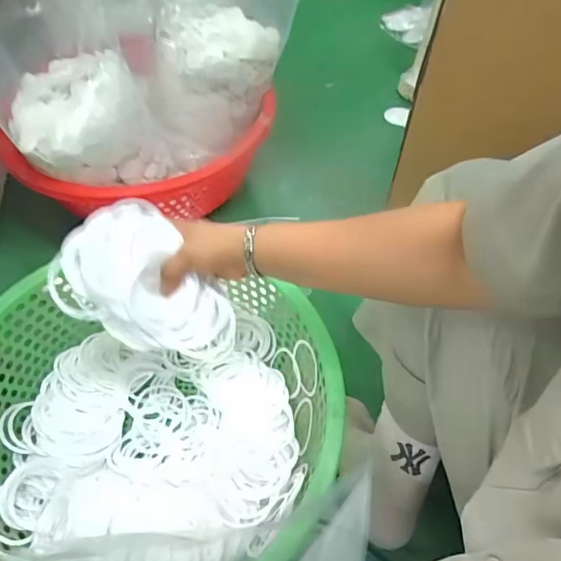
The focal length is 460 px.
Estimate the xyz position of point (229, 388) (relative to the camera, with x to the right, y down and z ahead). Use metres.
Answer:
(-0.069, 0.144, 0.612)

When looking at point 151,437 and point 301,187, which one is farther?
point 301,187

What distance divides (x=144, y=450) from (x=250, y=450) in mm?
133

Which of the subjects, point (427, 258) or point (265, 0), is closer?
point (427, 258)

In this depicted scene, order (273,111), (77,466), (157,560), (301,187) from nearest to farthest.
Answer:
(157,560), (77,466), (273,111), (301,187)

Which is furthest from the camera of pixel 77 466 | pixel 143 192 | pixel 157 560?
pixel 143 192

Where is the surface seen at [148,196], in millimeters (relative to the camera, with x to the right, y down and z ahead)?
(-199, -126, 688)

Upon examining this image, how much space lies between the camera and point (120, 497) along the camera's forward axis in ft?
1.678

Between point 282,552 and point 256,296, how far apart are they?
11.94 inches

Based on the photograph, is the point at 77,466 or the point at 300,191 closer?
the point at 77,466

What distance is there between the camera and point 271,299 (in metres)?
0.604

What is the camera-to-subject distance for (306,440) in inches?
21.63

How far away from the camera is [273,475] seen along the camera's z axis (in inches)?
19.92

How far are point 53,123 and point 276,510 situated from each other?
554mm

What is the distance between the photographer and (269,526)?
471 mm

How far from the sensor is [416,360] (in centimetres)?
45.4

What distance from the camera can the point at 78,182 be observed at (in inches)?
25.90

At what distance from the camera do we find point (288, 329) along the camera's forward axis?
597 millimetres

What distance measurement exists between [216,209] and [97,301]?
17.60 inches

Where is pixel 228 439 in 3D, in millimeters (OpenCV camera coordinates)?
(-63, 192, 556)

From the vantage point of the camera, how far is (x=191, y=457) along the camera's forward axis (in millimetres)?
542

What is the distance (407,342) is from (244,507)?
243 mm

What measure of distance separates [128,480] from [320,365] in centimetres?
25.9
